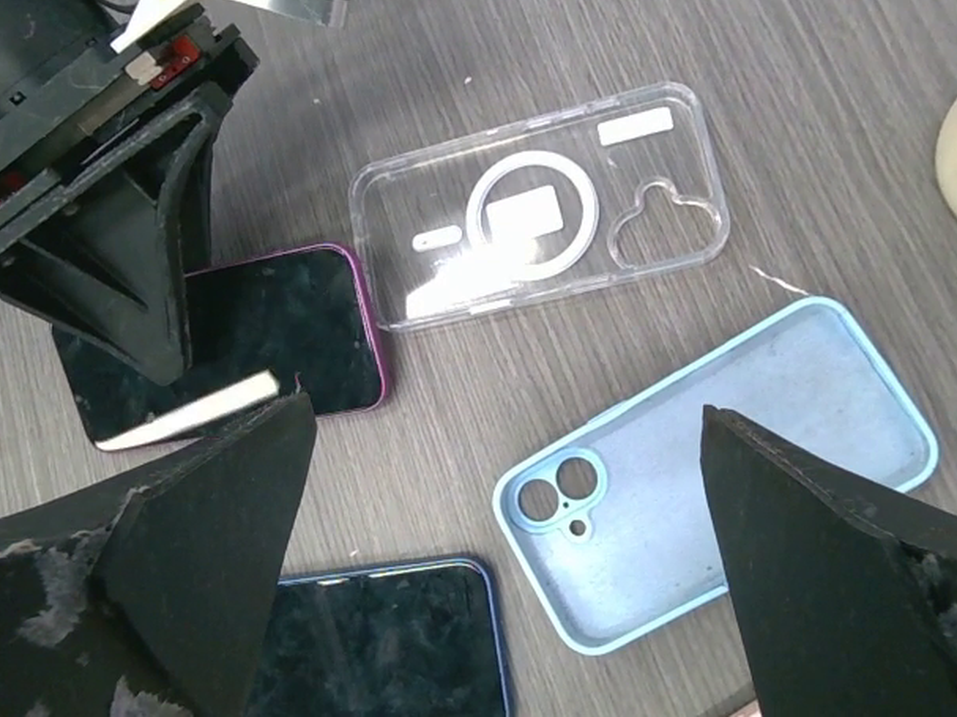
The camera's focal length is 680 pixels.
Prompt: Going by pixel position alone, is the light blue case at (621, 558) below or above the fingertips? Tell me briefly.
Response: In the frame, the light blue case at (621, 558) is below the fingertips.

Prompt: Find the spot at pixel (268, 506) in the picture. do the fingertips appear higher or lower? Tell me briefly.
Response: In the picture, the fingertips appear higher than the spot at pixel (268, 506).

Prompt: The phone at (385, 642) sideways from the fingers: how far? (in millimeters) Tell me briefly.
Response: Close to 48 millimeters left.

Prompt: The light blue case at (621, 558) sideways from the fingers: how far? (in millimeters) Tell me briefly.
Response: Close to 43 millimeters right.

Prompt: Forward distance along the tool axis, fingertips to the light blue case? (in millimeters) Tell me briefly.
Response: Looks like 18 millimeters.

